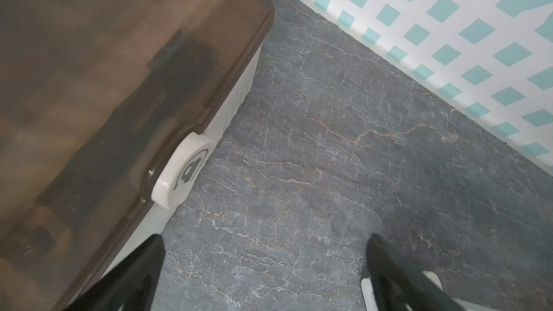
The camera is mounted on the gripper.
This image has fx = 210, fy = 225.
Q1. left or right of the gripper, the brown lid?
A1. left

Q2. Along the approach axis only, how far from the fingertips to the brown lid?
A2. 29mm

